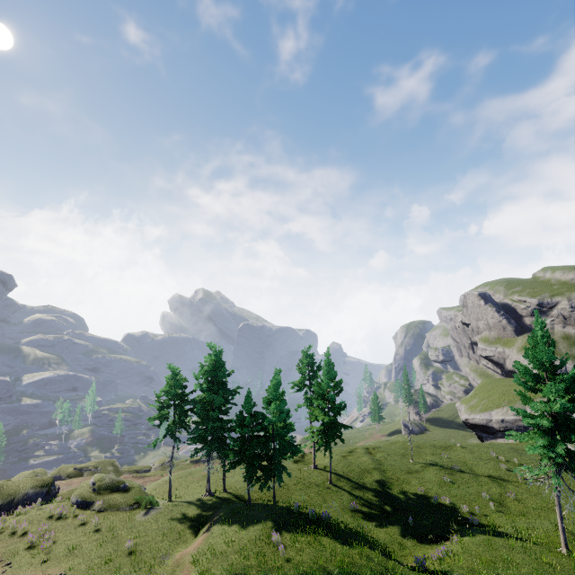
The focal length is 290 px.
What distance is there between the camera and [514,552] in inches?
706

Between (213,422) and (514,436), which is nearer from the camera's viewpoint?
(514,436)

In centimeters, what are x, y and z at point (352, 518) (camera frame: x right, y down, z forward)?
(543, 1930, 2398)

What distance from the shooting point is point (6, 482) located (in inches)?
1121

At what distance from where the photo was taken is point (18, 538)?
21.6m

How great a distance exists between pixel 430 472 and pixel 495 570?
55.4 ft

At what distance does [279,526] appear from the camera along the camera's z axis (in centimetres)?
1906

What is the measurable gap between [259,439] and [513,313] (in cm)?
7014

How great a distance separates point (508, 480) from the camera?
29781 mm

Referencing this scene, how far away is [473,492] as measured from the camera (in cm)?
2772

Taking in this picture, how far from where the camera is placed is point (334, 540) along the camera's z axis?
17.8m

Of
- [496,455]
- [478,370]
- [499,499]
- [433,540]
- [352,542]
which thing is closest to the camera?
[352,542]

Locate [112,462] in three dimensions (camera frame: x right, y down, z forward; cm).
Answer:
(-3313, 3313, 5450)

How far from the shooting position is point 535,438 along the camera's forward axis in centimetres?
1941

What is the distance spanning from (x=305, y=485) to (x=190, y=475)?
14.5 meters

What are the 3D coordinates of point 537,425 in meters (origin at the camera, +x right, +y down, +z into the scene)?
(17.16, 9.46, 19.72)

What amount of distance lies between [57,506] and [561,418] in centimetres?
4029

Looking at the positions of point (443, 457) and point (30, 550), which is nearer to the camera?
point (30, 550)

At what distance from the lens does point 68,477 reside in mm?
48812

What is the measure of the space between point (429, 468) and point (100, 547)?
31.9 m

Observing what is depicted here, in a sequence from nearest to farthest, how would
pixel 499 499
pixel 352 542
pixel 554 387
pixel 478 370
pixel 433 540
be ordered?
pixel 352 542, pixel 554 387, pixel 433 540, pixel 499 499, pixel 478 370

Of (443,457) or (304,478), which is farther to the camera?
(443,457)

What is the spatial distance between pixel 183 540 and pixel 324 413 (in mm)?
15126
